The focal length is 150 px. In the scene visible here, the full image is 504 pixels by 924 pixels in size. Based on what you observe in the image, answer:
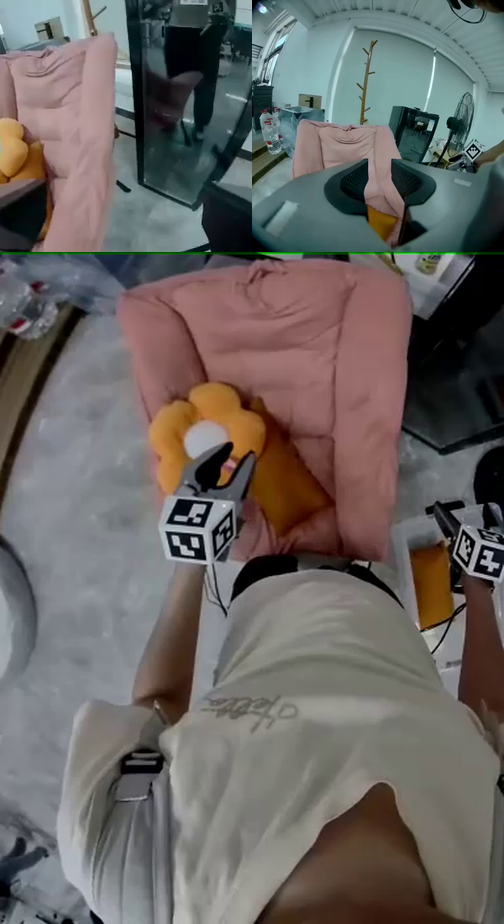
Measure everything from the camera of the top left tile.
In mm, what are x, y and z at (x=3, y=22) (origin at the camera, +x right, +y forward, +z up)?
(-2284, 1811, 1880)

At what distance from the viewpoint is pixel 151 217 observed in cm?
75.8

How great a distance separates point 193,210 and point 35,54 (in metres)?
1.123

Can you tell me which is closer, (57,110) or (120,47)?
(57,110)

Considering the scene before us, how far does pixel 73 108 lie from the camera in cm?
52.2

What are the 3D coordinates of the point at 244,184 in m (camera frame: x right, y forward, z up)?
(0.785, 0.799, -0.402)

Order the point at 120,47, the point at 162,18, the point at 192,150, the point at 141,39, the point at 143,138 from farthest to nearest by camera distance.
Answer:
the point at 120,47, the point at 143,138, the point at 192,150, the point at 141,39, the point at 162,18

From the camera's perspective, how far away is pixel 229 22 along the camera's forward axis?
8.89 inches

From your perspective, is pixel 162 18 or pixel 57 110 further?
pixel 57 110

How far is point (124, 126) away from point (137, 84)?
36.31 inches

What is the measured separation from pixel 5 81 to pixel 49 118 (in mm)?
275

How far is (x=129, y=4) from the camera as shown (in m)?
0.309

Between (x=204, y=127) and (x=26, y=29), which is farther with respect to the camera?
(x=26, y=29)

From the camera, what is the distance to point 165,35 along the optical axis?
0.321 meters

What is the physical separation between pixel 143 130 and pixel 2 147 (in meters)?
0.553

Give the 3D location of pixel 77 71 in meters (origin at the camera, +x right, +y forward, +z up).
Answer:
(-0.177, 0.487, 0.196)

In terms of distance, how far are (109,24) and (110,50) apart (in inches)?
37.04

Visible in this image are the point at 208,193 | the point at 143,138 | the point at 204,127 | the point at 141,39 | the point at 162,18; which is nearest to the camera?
the point at 208,193

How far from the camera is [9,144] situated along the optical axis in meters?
0.455

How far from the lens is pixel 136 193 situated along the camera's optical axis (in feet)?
2.872

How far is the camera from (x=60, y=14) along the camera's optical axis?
3.530 ft

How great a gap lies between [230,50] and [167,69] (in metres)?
0.166

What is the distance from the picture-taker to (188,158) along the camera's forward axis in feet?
1.790
